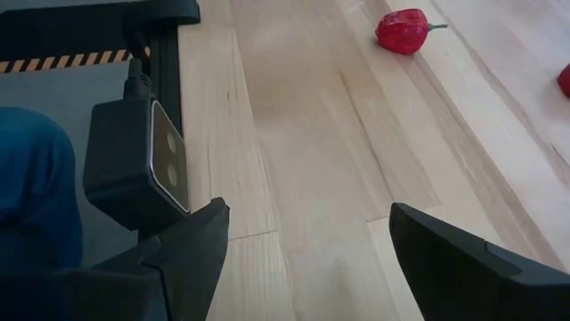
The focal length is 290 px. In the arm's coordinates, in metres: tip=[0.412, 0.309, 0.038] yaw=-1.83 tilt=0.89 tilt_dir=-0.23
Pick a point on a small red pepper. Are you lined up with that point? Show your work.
Small red pepper: at (404, 27)
Where the gripper would land, going straight down: (310, 242)
Offset right in the picture ≈ 0.074 m
Offset up in the picture ≈ 0.152 m
Picture right, in the arm's axes = (cos(yaw), sin(yaw)) = (cos(-1.83), sin(-1.83)) = (-0.256, -0.967)
Picture up, in the arm's axes = (-sin(yaw), cos(yaw)) = (0.967, -0.256)
Move = offset right · picture right + offset up · picture up = 0.074 · (-0.256, -0.967) + 0.152 · (0.967, -0.256) = (0.128, -0.110) m
New position = tip + move = (0.412, 0.309) + (0.128, -0.110) = (0.540, 0.199) m
Distance to move = √(0.128² + (-0.110)²) = 0.169 m
Lined up (within 0.02 m)? 0.169 ≥ 0.02, so no
